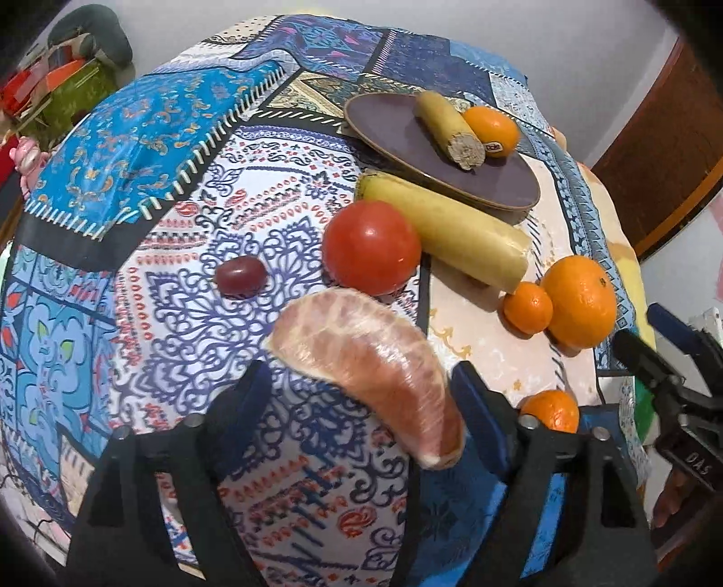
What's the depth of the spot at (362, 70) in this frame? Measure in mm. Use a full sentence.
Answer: The spot at (362, 70) lies at roughly 304 mm from the camera.
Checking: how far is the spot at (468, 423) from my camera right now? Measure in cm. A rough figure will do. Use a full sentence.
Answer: From the viewpoint of this photo, the spot at (468, 423) is 9 cm away.
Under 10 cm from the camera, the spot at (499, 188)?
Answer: No.
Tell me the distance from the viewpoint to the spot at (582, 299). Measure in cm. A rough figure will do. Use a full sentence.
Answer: The spot at (582, 299) appears at a camera distance of 13 cm.
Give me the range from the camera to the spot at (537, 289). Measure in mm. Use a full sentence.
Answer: The range from the camera to the spot at (537, 289) is 141 mm.
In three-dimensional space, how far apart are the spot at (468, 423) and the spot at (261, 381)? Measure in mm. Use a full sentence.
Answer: In the real scene, the spot at (468, 423) and the spot at (261, 381) are separated by 78 mm, point to point.
